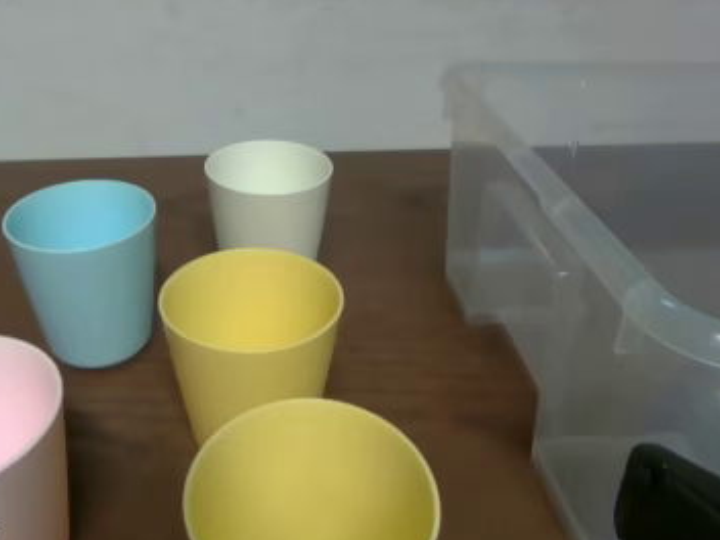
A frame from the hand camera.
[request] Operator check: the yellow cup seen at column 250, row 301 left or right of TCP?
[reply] left
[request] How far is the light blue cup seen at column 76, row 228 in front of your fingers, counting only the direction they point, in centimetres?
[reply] 26.0 centimetres
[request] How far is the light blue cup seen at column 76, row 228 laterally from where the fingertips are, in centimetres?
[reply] 11.6 centimetres to the left
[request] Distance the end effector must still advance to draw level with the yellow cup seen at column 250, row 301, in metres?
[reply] 0.203 metres
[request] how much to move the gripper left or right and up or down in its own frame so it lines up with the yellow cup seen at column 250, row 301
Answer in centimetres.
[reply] 1.8 centimetres to the left, 9.0 centimetres down
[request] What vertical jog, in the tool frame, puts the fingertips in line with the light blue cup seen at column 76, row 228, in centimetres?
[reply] 7.8 centimetres down
